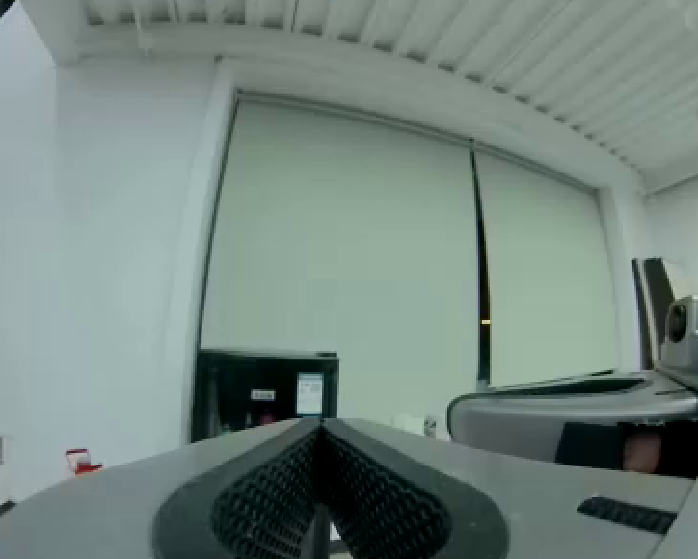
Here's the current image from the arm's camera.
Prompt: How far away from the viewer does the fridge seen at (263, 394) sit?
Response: 0.69 m

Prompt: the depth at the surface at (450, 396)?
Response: 1.65 m

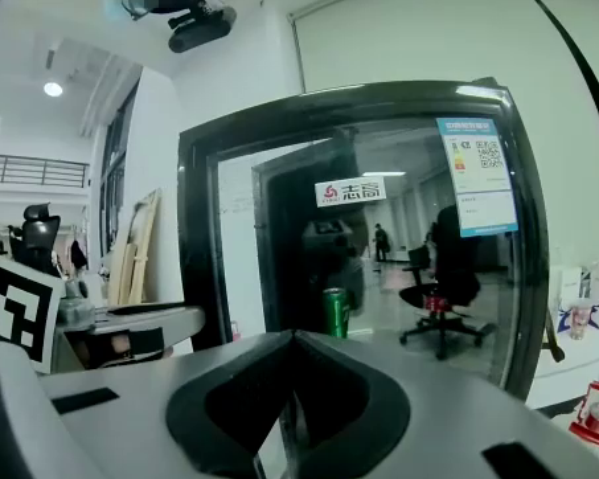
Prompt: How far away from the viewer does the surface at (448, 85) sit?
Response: 0.13 m

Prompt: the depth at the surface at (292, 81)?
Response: 0.91 m

